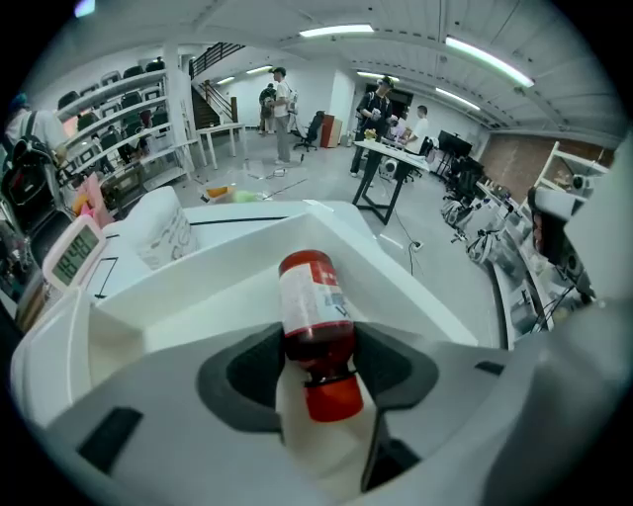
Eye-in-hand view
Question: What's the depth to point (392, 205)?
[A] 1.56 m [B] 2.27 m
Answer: A

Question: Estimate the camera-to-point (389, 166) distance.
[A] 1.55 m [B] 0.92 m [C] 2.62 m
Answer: C

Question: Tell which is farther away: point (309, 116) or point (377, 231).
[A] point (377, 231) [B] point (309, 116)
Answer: B

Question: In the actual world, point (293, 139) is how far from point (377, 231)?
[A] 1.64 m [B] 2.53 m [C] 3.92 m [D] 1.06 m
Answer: C

